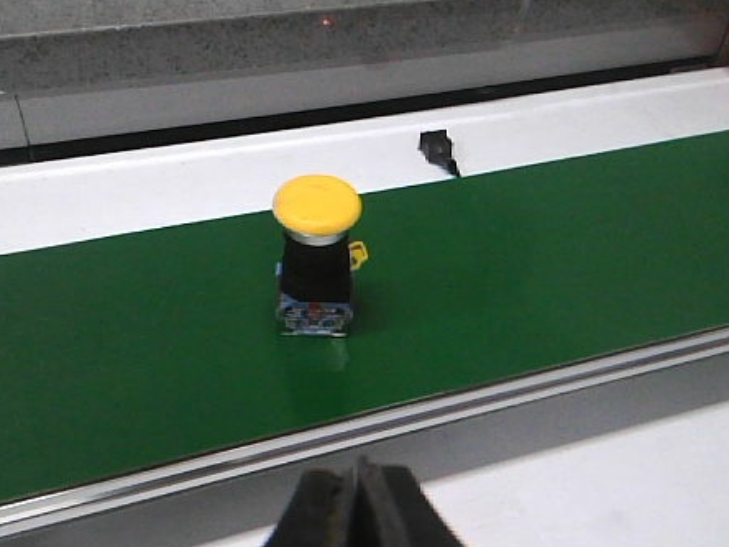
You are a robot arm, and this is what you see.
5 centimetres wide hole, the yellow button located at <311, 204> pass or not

Yes.

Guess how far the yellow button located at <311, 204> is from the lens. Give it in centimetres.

33.9

